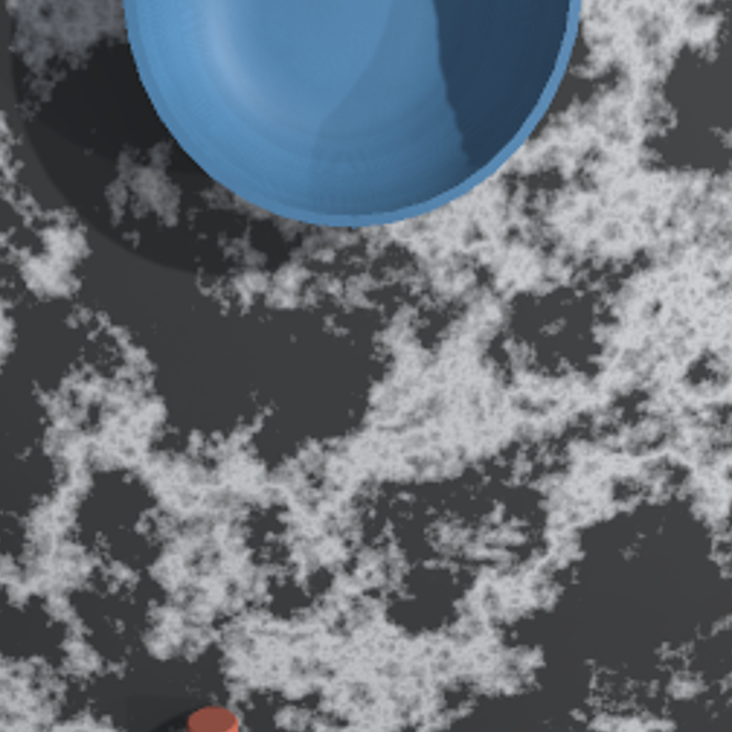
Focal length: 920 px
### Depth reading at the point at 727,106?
28.4 centimetres

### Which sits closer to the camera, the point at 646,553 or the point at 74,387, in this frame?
The point at 74,387

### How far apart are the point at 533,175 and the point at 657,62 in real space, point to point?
4.7 centimetres

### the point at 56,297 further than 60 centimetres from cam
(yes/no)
No

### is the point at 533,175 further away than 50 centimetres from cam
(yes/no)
No

